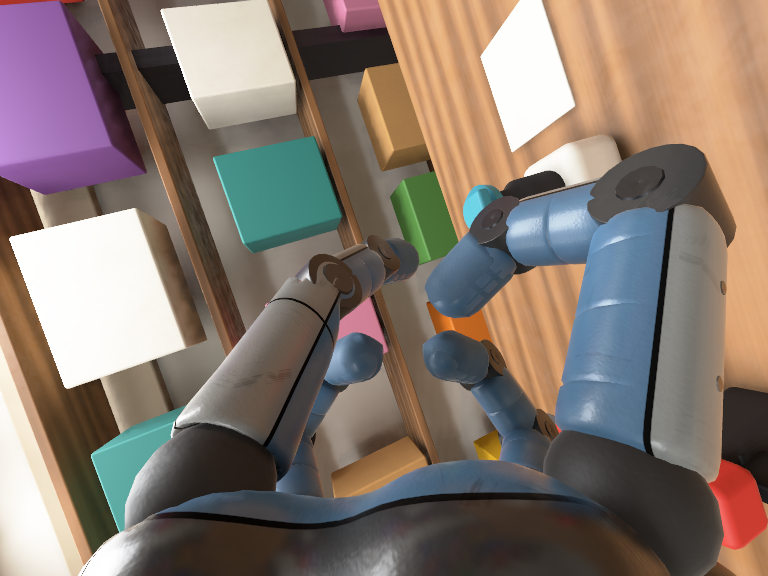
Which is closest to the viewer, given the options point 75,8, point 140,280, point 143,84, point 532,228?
point 532,228

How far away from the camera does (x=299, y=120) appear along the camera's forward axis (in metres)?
1.32

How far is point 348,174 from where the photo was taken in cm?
144.3

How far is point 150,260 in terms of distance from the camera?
0.88 metres

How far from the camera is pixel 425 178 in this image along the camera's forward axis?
1.11 m

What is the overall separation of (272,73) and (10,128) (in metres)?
0.70

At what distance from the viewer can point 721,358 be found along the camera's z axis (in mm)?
44

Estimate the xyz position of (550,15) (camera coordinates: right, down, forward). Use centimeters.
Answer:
(21.3, -34.9, 40.4)

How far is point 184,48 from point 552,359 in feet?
4.28

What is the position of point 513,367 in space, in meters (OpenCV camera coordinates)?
(0.309, 0.190, 0.752)

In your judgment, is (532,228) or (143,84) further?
(143,84)

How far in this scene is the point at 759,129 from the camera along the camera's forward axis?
0.27m

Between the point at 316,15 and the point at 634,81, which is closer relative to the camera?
the point at 634,81

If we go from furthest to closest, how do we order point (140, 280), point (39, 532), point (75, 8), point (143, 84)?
1. point (75, 8)
2. point (39, 532)
3. point (143, 84)
4. point (140, 280)

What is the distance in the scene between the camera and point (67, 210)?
3.749 feet

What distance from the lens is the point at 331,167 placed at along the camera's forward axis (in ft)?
3.52

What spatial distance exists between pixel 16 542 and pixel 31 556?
70mm

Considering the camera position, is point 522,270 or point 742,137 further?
point 742,137

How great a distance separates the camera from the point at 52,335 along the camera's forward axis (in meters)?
0.82

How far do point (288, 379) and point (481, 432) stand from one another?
1699mm

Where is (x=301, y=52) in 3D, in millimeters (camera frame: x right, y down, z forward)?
(-300, -856, 1146)

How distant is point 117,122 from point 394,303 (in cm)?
114.9

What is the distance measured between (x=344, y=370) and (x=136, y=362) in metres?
1.01
